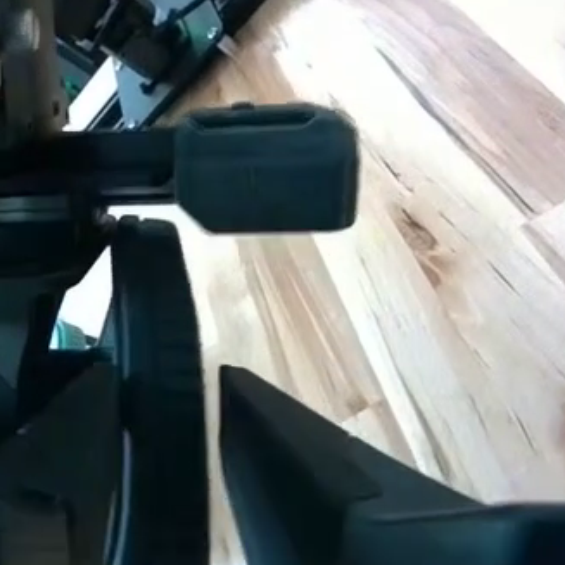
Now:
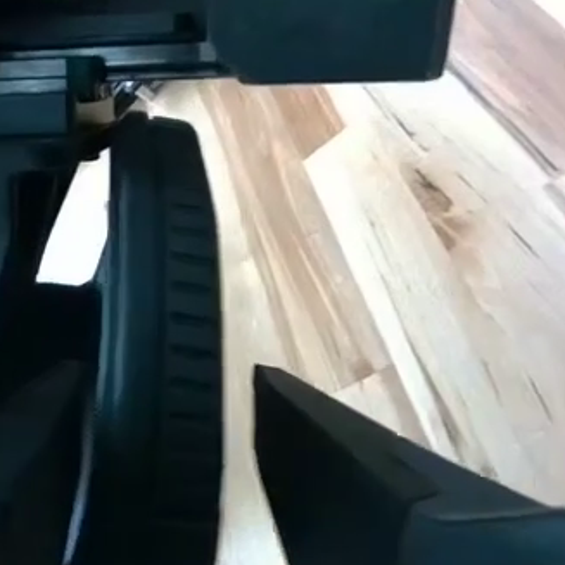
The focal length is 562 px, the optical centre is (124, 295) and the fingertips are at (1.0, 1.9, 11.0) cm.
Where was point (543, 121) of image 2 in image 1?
[518, 164]
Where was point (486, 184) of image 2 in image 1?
[467, 223]
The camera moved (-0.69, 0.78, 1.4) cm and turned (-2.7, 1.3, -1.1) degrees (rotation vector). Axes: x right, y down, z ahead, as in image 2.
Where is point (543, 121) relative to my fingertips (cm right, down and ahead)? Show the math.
In image 1: (518, 164)
Lens distortion: small
Without the rotation = (518, 164) rotated by (2.7, -1.3, 1.1) degrees = (506, 146)
Shift in x = 506 - 543 = -37 px
Pixels from centre = 506 - 124 = 382 px
Depth = (focal length * move right - pixels from centre * move ahead) / shift = (562 * (-0.69) - 382 * 1.4) / (-37) = (-387.78 - 534.8) / (-37) = -922.58 / (-37) = 24.9 cm
Right of the camera ~ 18.8 cm
Down from the camera ~ -7.8 cm
From the fingertips = (right, down, depth) - fingertips = (18.8, -7.8, 24.9) - (1.0, 1.9, 11.0) = (17.8, -9.7, 13.9) cm
Would closing now pinch that exact spot? no
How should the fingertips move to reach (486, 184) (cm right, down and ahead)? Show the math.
In image 1: (467, 223)
Lens distortion: small
Without the rotation = (467, 223) rotated by (2.7, -1.3, 1.1) degrees = (454, 204)
Shift in x = 454 - 486 = -32 px
Pixels from centre = 454 - 124 = 330 px
Depth = (focal length * move right - pixels from centre * move ahead) / shift = (562 * (-0.69) - 330 * 1.4) / (-32) = (-387.78 - 462) / (-32) = -849.78 / (-32) = 26.6 cm
Right of the camera ~ 17.3 cm
Down from the camera ~ -5.3 cm
From the fingertips = (right, down, depth) - fingertips = (17.3, -5.3, 26.6) - (1.0, 1.9, 11.0) = (16.3, -7.2, 15.6) cm
Would closing now pinch that exact spot? no
